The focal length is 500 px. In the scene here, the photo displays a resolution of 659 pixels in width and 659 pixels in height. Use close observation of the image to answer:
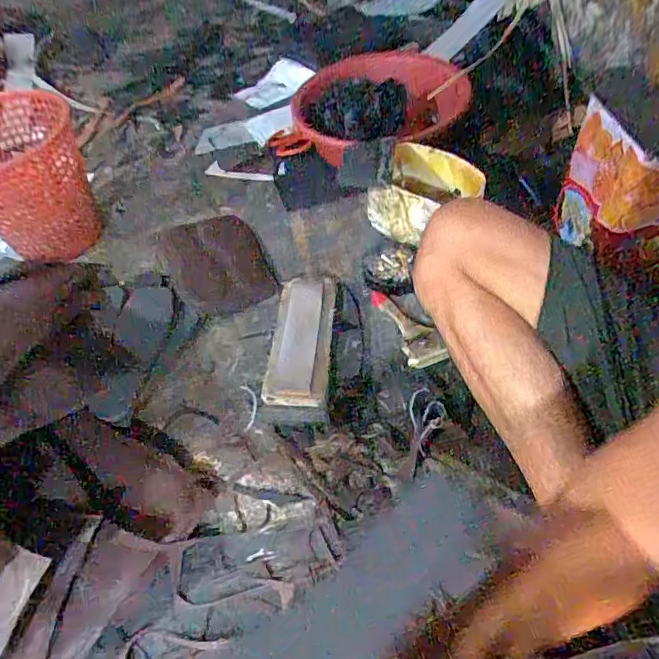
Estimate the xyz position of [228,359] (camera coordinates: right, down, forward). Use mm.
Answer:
(-157, 47, 773)

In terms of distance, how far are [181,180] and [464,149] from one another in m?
0.592

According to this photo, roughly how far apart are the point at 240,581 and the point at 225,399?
0.827ft

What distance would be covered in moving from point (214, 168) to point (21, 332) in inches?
20.37

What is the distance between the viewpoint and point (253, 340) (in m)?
0.792

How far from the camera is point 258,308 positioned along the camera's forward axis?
842 mm

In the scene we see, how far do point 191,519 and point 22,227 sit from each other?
0.638 meters

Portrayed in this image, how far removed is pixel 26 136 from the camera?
994 mm

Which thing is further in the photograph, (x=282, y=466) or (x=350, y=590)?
(x=282, y=466)

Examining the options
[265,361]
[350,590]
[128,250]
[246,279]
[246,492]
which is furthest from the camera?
[128,250]

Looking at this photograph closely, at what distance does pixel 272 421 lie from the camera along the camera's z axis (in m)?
0.689

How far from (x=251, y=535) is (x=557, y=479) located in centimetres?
35.2

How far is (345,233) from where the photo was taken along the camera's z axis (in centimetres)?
92.4

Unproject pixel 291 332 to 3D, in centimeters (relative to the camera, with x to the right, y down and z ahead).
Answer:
(-6.0, 0.6, 77.5)

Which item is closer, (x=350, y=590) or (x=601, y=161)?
(x=350, y=590)

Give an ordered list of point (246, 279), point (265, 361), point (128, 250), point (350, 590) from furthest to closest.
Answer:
point (128, 250), point (246, 279), point (265, 361), point (350, 590)

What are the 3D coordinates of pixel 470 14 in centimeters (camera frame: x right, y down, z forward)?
(29.6, -66.6, 110.3)

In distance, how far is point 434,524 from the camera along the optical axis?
591 millimetres

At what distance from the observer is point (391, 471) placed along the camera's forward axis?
0.645 meters

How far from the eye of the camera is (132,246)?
3.257 feet

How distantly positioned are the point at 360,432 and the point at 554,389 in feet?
0.884

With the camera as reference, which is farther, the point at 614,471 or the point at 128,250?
the point at 128,250

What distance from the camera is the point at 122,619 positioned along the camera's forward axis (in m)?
0.549
